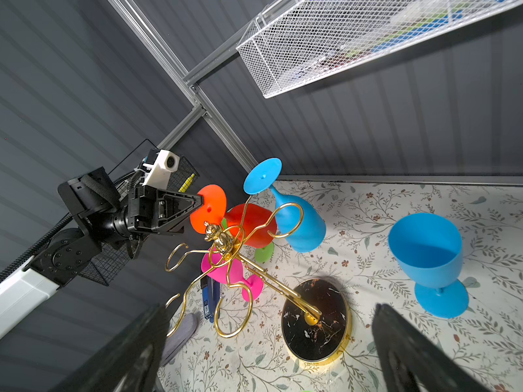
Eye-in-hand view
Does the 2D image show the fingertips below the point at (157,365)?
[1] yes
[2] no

[2]

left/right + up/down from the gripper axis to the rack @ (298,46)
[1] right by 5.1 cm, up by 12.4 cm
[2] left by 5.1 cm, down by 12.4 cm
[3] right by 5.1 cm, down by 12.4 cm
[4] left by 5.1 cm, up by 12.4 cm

[1]

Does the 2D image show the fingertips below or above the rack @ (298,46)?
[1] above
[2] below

[2]

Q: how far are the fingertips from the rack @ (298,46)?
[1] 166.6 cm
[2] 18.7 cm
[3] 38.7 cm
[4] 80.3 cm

[3]

